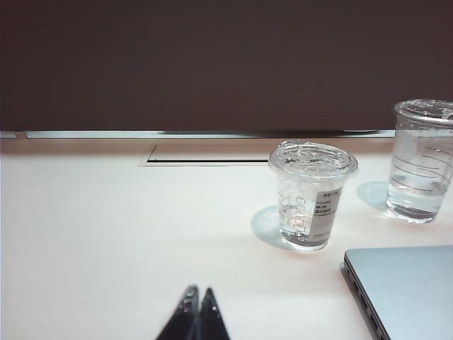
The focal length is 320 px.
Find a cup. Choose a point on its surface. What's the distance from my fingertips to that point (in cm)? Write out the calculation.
Where the fingertips would meet: at (201, 299), depth ≈ 9.5 cm
Cup: at (311, 196), depth ≈ 34.1 cm
Ahead = object depth − fingertip depth = 34.1 − 9.5 = 24.6 cm
Right of the fingertips ≈ 9.3 cm
Down from the fingertips ≈ -1.1 cm
Distance = √(ahead² + right² + down²) = √(24.6² + 9.3² + (-1.1)²) = 26.3 cm
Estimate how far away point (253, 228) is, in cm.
42.2
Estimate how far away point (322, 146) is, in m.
0.374
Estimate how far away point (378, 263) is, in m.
0.328
